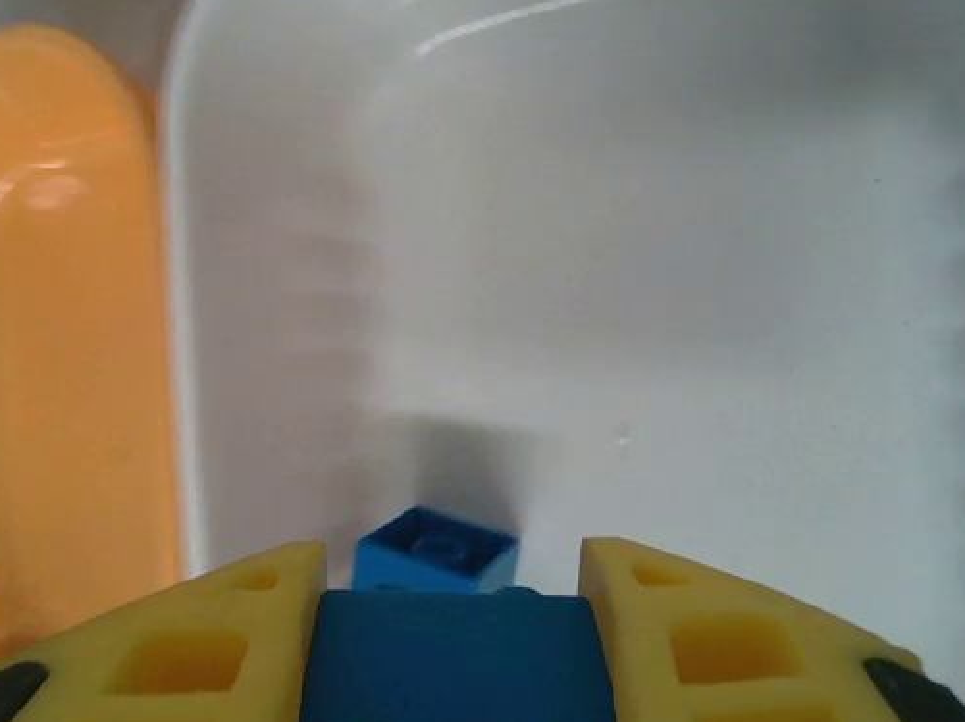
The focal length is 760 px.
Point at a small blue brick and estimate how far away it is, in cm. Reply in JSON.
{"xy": [428, 551], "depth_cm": 18.1}
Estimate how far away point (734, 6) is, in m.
0.166
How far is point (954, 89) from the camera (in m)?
0.151
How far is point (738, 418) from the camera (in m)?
0.173
